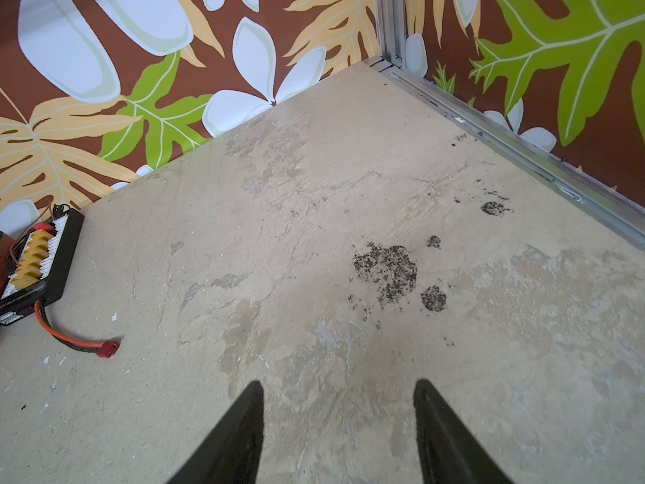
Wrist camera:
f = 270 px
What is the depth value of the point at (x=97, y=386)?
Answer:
~249 millimeters.
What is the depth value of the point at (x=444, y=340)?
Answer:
~186 millimeters.
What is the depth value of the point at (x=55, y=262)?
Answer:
~343 millimeters.
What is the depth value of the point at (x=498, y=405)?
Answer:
~158 millimeters.
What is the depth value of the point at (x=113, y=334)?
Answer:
~276 millimeters.
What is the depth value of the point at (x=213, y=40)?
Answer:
~387 millimeters.
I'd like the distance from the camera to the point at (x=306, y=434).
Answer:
~181 millimeters.
